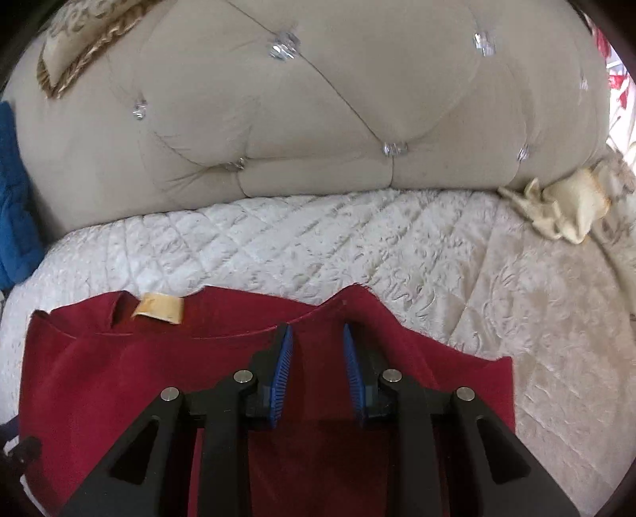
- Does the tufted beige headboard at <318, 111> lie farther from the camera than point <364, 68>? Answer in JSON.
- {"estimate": true}
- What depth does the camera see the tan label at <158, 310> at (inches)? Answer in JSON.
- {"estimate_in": 5.6}
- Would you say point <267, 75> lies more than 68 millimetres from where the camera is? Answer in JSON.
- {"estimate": true}
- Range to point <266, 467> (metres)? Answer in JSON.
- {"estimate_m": 0.080}
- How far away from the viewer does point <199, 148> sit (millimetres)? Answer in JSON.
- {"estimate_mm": 190}
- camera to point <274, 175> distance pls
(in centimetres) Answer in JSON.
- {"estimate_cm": 22.0}
